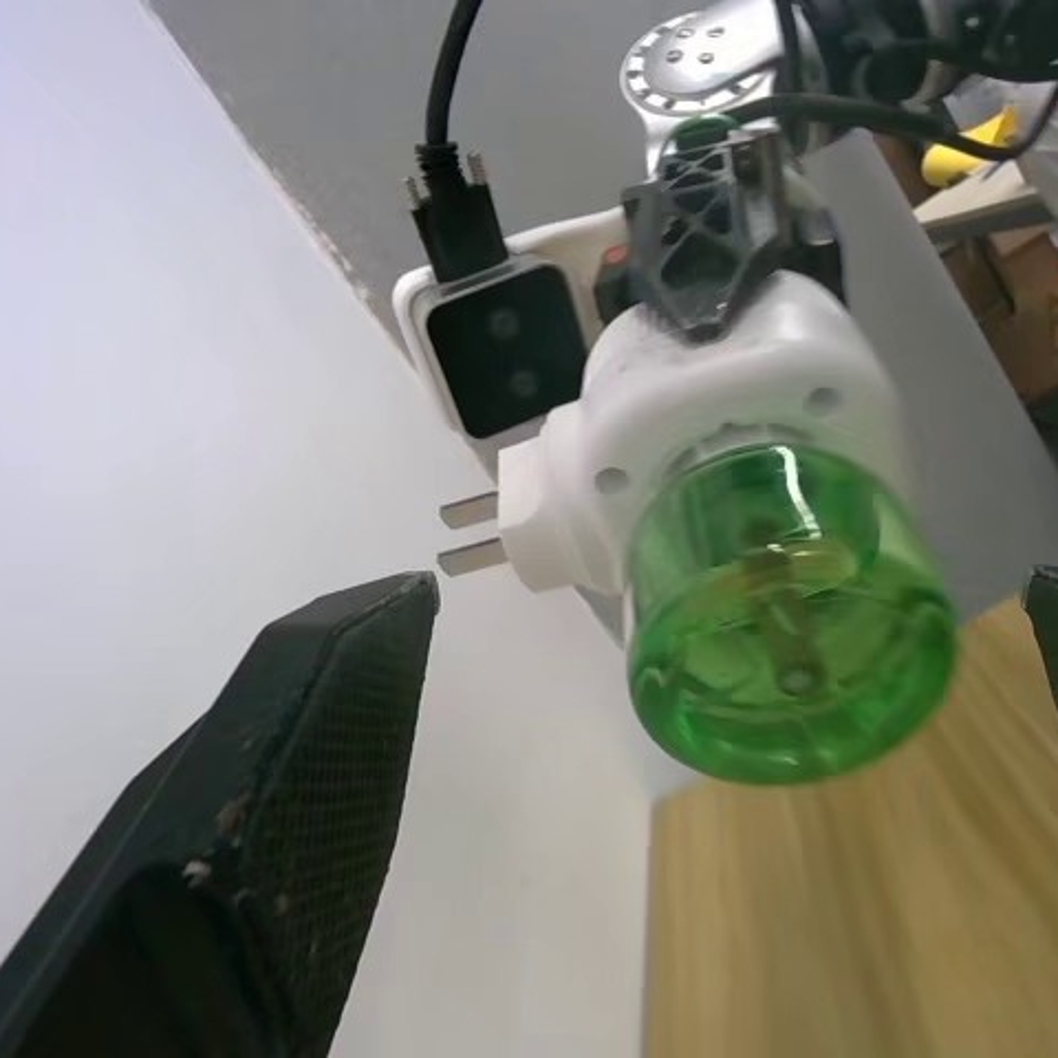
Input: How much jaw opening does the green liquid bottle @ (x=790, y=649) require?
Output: Best guess: 41 millimeters.
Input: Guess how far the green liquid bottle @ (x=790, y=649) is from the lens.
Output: Looks like 109 millimeters.
